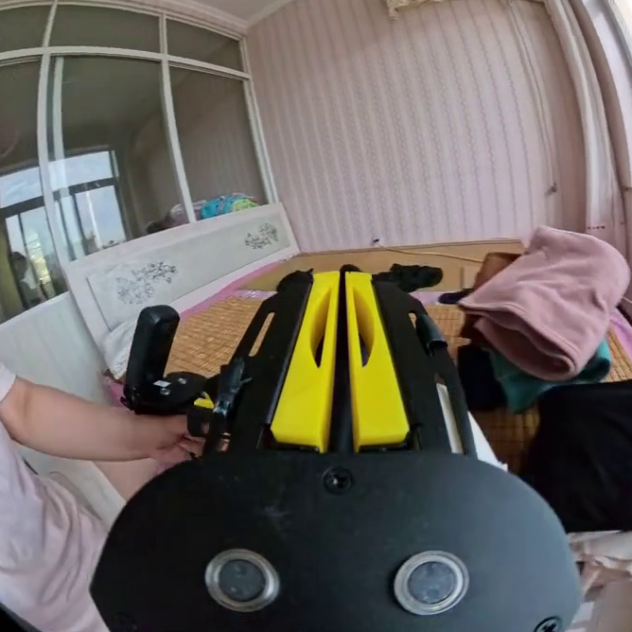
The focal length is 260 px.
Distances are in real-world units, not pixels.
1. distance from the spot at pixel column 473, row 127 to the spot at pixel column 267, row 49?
About 2.31 m
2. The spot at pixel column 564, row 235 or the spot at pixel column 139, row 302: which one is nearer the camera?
The spot at pixel column 564, row 235
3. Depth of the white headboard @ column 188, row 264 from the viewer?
About 1.84 m
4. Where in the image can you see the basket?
I can't tell, because I don't see any basket.
